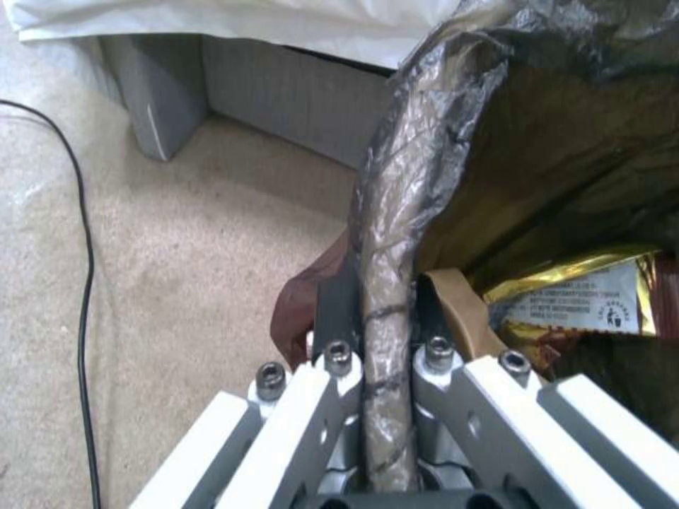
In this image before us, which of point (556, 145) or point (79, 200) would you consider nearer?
point (556, 145)

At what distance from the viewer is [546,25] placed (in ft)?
0.37

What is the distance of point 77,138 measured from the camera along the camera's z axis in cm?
65.6

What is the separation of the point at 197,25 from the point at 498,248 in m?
0.46

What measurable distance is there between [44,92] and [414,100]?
2.992ft

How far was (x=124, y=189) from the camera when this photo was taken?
60.0 cm

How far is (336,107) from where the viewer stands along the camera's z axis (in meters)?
0.61

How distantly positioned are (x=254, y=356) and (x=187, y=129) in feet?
1.32

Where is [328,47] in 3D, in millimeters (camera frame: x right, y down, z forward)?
(-12, -196, 427)

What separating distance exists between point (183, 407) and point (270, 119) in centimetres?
43.8

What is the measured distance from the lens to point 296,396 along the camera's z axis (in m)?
0.08

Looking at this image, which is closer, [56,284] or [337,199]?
[56,284]

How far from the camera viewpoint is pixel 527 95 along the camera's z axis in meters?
0.13

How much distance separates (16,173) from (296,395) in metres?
0.75

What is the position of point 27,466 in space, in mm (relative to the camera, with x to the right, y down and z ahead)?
(-331, 166, 365)

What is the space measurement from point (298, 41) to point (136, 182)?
37.1 cm

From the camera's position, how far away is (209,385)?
0.44 m

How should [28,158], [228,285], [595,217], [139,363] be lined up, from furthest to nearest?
[28,158]
[228,285]
[139,363]
[595,217]

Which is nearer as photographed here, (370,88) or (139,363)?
(139,363)

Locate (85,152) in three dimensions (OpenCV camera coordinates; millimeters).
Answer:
(-471, -148, 639)

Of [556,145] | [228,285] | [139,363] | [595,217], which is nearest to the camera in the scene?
[556,145]

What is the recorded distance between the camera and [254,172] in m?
0.66

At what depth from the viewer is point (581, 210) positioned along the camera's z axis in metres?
0.18
